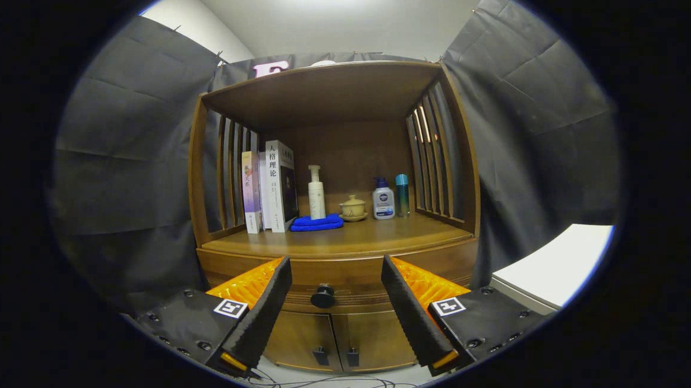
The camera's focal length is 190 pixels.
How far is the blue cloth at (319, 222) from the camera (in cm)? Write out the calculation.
Physical span ≈ 12.4 cm
Endpoints: (292, 225), (342, 220)
Span in pixels = √((342 − 292)² + (225 − 220)²) = 50 px
Depth = focal length × physical span ÷ span in pixels = 190 × 12.4 ÷ 50 = 47.1 cm
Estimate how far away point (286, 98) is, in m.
0.415
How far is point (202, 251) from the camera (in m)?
0.283
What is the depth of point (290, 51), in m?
1.906
